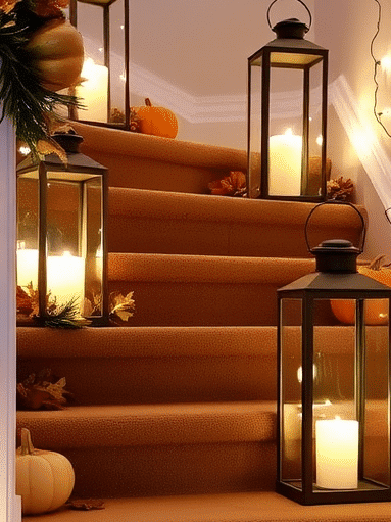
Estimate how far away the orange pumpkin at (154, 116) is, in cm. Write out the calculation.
Edges: (130, 120), (177, 120)
True size ~ 16.8 cm
Size in pixels = 177 - 130 = 47 px
Focal length ~ 1010 px
Distance = focal length * true size / size in pixels = 1010 * 16.8 / 47 = 361.0 cm
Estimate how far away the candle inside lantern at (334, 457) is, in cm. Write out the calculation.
Edges: (337, 416), (337, 488)
True size ~ 15.5 cm
Size in pixels = 488 - 416 = 72 px
Distance = focal length * true size / size in pixels = 1010 * 15.5 / 72 = 217.4 cm
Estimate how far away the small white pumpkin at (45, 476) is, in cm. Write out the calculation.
Edges: (26, 428), (26, 514)
True size ~ 16.9 cm
Size in pixels = 514 - 428 = 86 px
Distance = focal length * true size / size in pixels = 1010 * 16.9 / 86 = 198.5 cm
